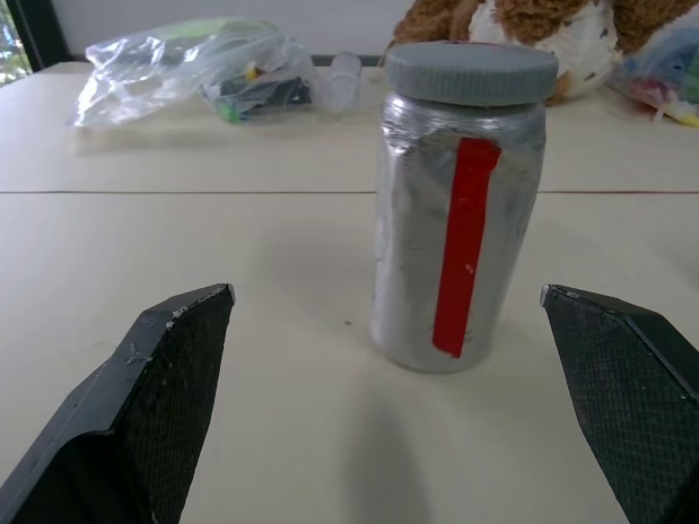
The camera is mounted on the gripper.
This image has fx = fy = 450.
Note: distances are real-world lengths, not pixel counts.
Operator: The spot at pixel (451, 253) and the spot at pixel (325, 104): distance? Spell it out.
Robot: twenty-eight centimetres
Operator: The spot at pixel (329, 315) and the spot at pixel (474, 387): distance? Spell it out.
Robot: six centimetres
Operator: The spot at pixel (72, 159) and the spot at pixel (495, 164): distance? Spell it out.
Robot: thirty centimetres
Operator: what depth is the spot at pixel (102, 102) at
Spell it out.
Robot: thirty-five centimetres
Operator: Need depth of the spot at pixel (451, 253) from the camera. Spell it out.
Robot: thirteen centimetres
